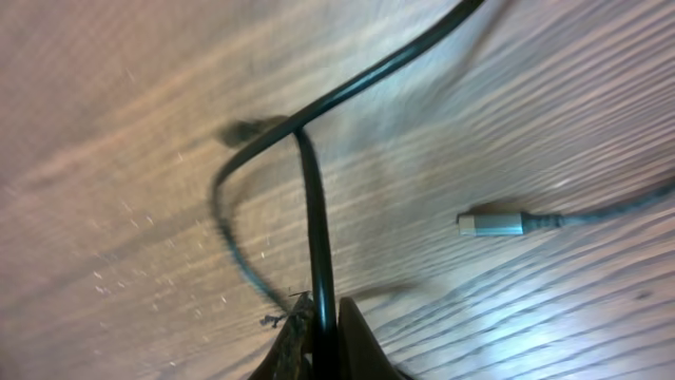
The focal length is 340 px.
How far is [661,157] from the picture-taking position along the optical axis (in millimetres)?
144

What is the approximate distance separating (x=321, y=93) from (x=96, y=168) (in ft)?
0.514

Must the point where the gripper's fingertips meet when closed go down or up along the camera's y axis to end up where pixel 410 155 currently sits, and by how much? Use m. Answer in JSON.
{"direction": "up", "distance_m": 0.051}

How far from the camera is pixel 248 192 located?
19.5cm

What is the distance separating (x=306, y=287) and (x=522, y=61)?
0.517 ft

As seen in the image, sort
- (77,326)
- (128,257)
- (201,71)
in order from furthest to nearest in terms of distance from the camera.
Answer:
(77,326), (128,257), (201,71)

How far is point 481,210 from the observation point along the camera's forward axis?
0.545 ft

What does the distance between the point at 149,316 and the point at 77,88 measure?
0.154 meters

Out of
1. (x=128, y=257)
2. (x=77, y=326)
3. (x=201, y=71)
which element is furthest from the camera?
(x=77, y=326)

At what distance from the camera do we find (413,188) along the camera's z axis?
17.2 cm

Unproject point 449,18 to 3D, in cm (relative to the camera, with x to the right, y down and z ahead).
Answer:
(5.3, -7.7, 15.5)

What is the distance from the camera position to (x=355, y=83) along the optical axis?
0.558 ft

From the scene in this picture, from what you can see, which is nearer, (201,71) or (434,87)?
(434,87)

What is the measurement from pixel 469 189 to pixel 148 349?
0.769 feet

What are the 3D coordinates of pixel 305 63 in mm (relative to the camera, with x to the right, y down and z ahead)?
(-15, -63, 174)

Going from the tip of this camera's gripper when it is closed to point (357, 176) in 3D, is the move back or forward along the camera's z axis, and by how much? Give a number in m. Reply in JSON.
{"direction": "forward", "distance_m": 0.083}

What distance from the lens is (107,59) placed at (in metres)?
0.202

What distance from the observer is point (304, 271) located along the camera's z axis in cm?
19.5

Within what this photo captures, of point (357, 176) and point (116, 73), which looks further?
point (116, 73)

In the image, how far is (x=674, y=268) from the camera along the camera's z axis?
0.494 ft

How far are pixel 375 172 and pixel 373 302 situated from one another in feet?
0.236

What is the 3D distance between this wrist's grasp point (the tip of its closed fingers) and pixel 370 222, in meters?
0.089

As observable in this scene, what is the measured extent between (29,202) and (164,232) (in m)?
0.111

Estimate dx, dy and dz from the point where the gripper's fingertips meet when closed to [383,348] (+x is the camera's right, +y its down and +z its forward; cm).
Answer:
(2.8, 5.5, 9.6)

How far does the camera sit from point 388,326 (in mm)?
188

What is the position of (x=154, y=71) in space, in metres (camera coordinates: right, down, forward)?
(-0.104, -0.068, 0.196)

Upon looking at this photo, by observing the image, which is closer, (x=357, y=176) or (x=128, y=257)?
(x=357, y=176)
